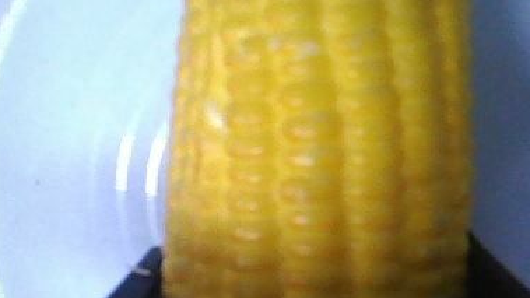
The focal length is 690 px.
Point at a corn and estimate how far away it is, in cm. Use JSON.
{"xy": [316, 217], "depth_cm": 8.6}
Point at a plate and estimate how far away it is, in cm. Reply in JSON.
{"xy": [18, 73], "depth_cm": 14.8}
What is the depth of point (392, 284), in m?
0.088
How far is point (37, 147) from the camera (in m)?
0.150
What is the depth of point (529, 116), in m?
0.129
